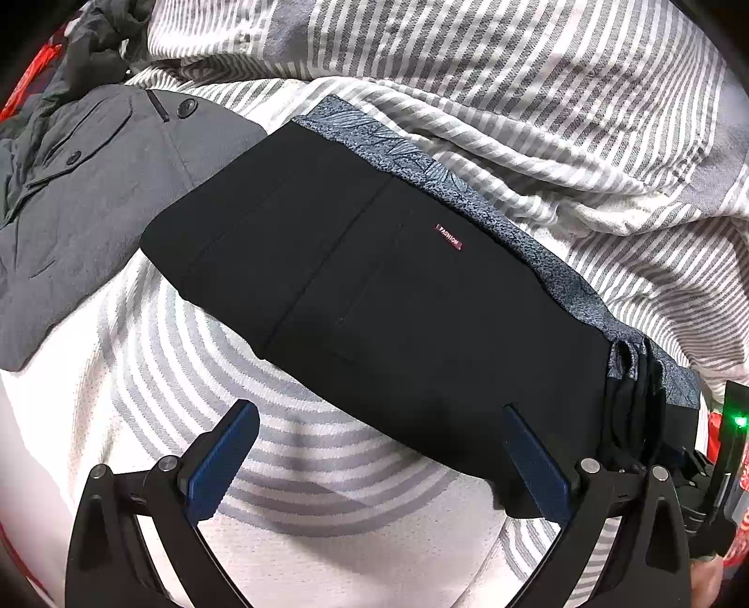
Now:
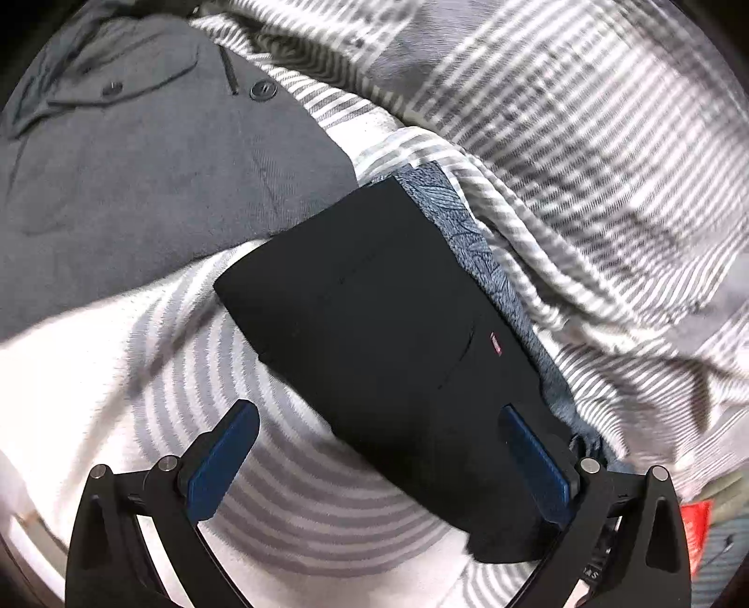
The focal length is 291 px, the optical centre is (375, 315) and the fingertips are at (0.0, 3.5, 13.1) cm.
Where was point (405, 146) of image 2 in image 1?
[313, 97]
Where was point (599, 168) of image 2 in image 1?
[502, 32]
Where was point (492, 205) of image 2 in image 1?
[414, 112]
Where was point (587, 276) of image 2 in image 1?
[553, 148]
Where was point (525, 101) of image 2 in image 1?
[399, 9]
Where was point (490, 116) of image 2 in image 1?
[376, 38]
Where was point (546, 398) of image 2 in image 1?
[559, 298]
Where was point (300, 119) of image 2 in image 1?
[218, 115]
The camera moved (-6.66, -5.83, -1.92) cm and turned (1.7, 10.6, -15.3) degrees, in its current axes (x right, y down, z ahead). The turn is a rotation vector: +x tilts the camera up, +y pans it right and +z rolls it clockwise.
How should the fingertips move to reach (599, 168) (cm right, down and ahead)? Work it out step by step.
Match in image 1: (502, 32)
Lens distortion: noticeable, but triangulation still works here
Corrected for the turn = (502, 32) rotated by (-1.7, -10.6, 15.3) degrees = (501, 101)
Disparity in x = 501 - 599 = -98 px
Pixels from centre = 501 - 375 = 126 px
Depth = (focal length * move right - pixels from centre * move ahead) / disparity = (291 * (-6.66) - 126 * (-1.92)) / (-98) = (-1938.06 - (-241.92)) / (-98) = -1696.14 / (-98) = 17.3 cm
Right of the camera: about 19.6 cm
Down from the camera: about -12.8 cm
Offset = (right, down, depth) - fingertips = (19.6, -12.8, 17.3) - (0.0, 3.5, 13.1) = (19.6, -16.3, 4.2) cm
Is that point where the fingertips would close? no
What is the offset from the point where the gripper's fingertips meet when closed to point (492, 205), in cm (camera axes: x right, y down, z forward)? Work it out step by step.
Match in image 1: (414, 112)
Lens distortion: noticeable, but triangulation still works here
Corrected for the turn = (414, 112) rotated by (-1.7, -10.6, 15.3) degrees = (409, 139)
Disparity in x = 409 - 492 = -83 px
Pixels from centre = 409 - 375 = 34 px
Depth = (focal length * move right - pixels from centre * move ahead) / disparity = (291 * (-6.66) - 34 * (-1.92)) / (-83) = (-1938.06 - (-65.28)) / (-83) = -1872.78 / (-83) = 22.6 cm
Right of the camera: about 10.1 cm
Down from the camera: about -9.5 cm
Offset = (right, down, depth) - fingertips = (10.1, -9.5, 22.6) - (0.0, 3.5, 13.1) = (10.1, -13.0, 9.5) cm
Is that point where the fingertips would close? no
